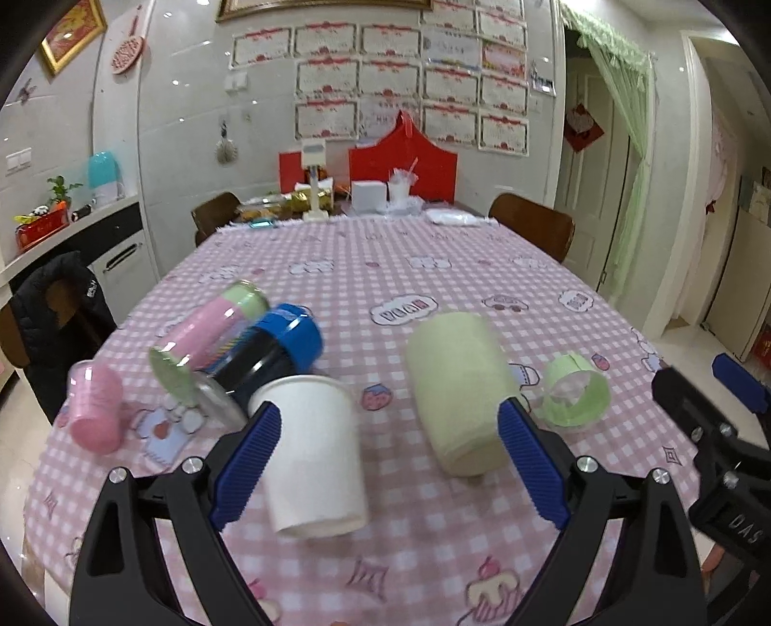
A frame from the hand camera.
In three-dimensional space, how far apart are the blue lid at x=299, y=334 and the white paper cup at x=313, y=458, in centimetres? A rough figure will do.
I'd say 12 cm.

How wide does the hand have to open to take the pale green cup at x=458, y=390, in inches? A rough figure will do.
That'd be about 3 in.

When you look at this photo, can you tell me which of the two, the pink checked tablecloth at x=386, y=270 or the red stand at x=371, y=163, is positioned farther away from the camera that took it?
My answer is the red stand.

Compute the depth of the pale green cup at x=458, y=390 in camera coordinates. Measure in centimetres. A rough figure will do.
Somewhere near 18 cm.

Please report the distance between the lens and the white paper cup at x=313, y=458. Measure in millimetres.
Approximately 145 mm.

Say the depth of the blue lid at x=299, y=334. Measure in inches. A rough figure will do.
Close to 9 in.

